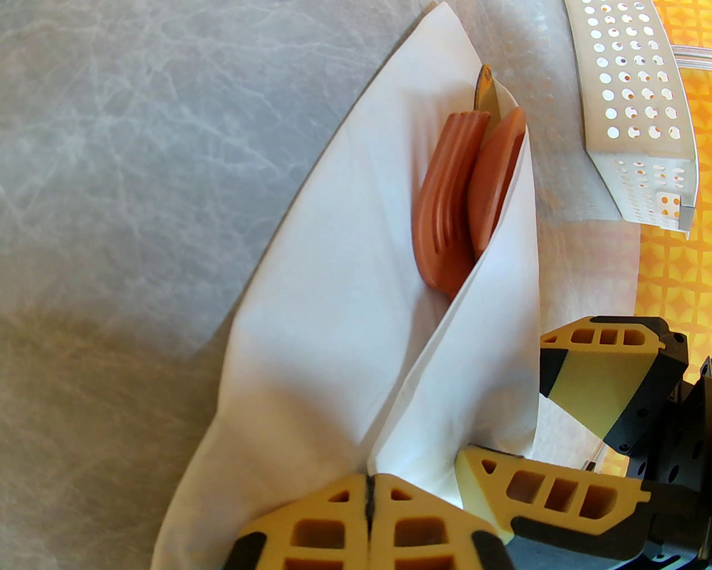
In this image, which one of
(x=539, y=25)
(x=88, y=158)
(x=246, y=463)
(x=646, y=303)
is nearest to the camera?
(x=88, y=158)

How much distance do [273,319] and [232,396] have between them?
0.016 meters

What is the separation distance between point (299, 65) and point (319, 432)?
0.078m

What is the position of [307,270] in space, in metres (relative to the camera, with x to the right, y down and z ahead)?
(-0.010, -0.005, 0.073)

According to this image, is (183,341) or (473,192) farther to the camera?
(473,192)

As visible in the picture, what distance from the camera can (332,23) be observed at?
0.068 m

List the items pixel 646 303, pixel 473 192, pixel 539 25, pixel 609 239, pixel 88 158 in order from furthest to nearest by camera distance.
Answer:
1. pixel 646 303
2. pixel 609 239
3. pixel 539 25
4. pixel 473 192
5. pixel 88 158

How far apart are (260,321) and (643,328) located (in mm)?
144

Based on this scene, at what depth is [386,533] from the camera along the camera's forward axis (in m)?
0.061

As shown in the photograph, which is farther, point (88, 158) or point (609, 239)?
point (609, 239)

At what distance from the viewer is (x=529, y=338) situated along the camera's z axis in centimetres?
11.6

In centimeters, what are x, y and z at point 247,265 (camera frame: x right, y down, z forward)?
(-2.0, -0.6, 6.5)

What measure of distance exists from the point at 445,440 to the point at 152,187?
99 millimetres

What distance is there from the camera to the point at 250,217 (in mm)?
64

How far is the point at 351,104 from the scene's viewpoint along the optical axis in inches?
2.95

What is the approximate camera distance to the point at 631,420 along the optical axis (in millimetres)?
120

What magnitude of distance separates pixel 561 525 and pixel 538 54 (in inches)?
8.02

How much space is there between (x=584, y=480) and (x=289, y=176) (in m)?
0.106

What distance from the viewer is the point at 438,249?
0.294 ft

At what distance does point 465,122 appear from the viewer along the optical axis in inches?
3.49

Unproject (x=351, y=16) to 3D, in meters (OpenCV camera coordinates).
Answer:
(-0.002, -0.068, 0.070)

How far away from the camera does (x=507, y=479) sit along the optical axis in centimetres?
9.1

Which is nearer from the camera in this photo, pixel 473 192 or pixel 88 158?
pixel 88 158
